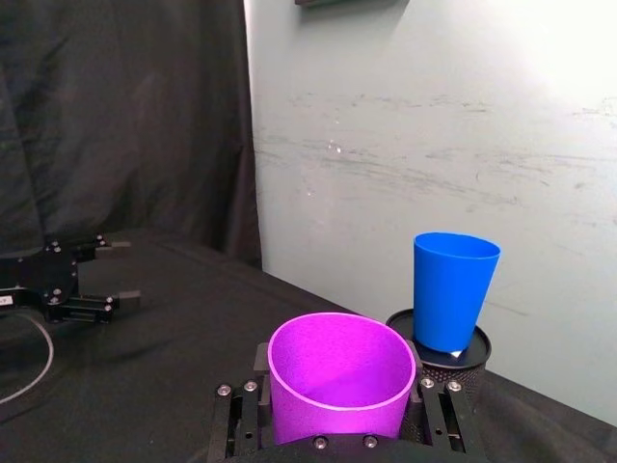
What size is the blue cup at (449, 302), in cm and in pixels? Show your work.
True size: about 9.5 cm
Opposite edges: (444, 351), (458, 235)
Size in the image = sqrt((458 - 444)^2 + (351 - 235)^2) = 117 px
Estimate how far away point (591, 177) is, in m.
0.532
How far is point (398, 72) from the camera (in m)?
0.699
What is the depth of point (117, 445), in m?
0.309
